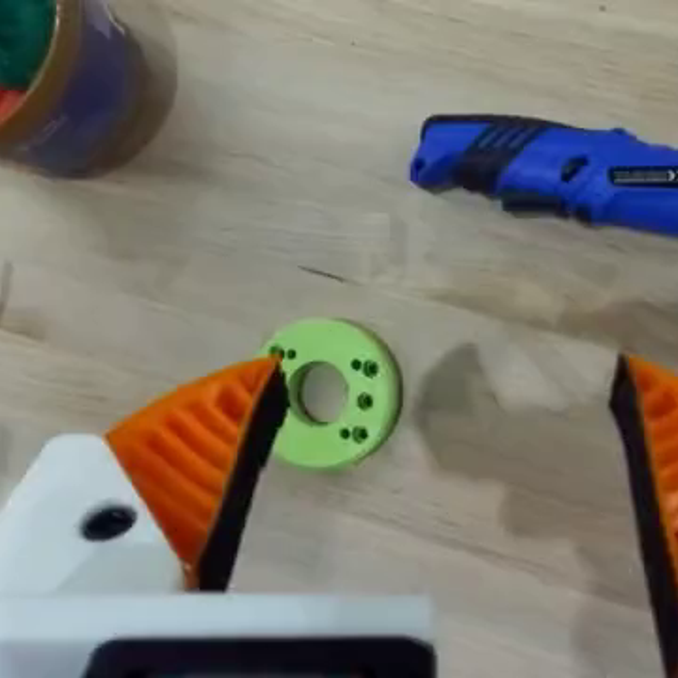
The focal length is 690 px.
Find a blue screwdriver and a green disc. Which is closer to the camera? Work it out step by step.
Blue screwdriver: at (599, 177), depth ≈ 33.8 cm
Green disc: at (315, 445), depth ≈ 39.9 cm
Depths: 33.8 < 39.9
Closer: blue screwdriver
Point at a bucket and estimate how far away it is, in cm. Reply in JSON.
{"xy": [61, 130], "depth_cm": 39.1}
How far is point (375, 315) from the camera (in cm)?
42.0
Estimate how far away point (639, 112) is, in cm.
40.1
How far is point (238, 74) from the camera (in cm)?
44.7
